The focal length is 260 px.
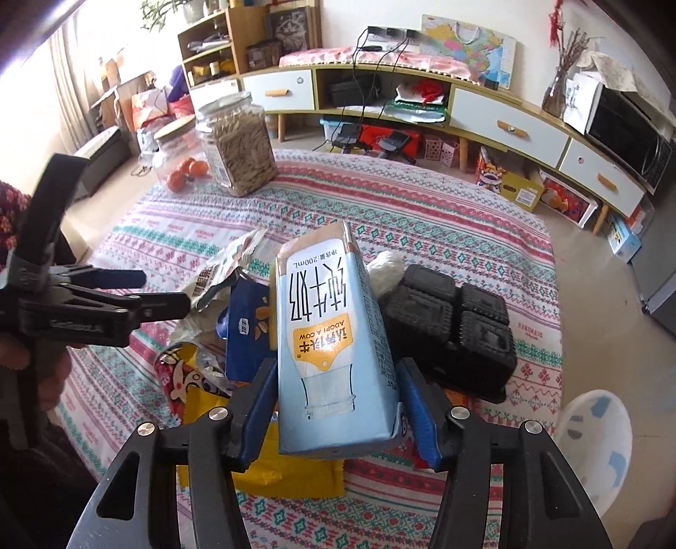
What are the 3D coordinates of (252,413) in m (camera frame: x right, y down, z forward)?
(-0.029, 0.038, 0.076)

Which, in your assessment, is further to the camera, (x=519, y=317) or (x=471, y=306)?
(x=519, y=317)

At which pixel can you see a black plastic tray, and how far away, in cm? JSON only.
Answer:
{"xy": [456, 321], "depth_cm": 16.6}

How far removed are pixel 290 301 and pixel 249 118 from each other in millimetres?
302

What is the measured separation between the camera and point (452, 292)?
0.648 ft

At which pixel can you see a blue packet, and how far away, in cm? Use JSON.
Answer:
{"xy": [249, 334], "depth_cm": 17.9}

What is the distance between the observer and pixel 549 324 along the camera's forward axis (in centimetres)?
22.9

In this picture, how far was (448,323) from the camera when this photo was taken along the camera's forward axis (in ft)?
0.52

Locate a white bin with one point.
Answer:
[596, 439]

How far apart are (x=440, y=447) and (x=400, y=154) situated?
1017mm

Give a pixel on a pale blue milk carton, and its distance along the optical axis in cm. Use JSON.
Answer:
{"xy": [334, 338], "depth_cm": 10.3}

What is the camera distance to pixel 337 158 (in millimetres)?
385

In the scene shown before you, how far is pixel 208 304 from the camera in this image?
0.19 meters

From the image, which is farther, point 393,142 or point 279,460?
point 393,142

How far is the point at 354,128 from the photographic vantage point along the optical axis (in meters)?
0.89

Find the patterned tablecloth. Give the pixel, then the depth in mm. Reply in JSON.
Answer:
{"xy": [423, 220], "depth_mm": 307}

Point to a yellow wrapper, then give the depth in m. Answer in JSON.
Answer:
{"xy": [296, 469], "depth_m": 0.142}

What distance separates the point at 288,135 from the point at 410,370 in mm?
1361

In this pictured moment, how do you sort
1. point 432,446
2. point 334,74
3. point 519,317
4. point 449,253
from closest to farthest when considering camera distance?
point 432,446 → point 519,317 → point 449,253 → point 334,74

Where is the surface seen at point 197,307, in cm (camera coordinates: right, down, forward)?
(-10.7, 0.8, 17.5)

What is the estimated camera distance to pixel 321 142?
1.05 meters

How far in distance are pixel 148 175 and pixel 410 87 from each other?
159.4 cm

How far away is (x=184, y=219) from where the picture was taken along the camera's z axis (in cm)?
33.1
